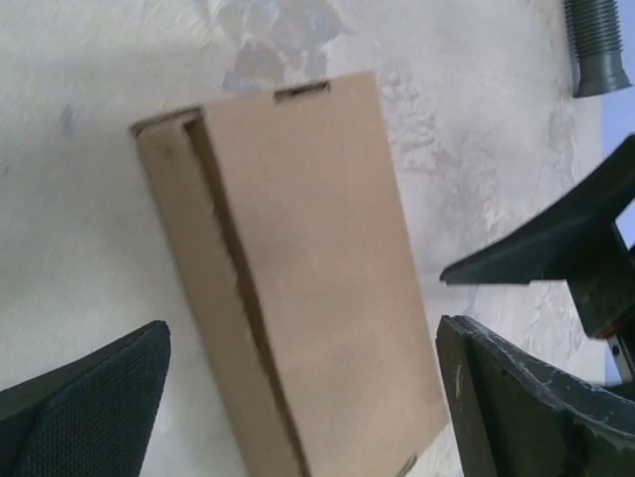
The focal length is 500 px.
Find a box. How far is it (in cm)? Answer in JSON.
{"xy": [270, 171], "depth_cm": 17.3}
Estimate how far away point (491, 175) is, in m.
0.402
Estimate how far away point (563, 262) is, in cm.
27.5
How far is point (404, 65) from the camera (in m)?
0.315
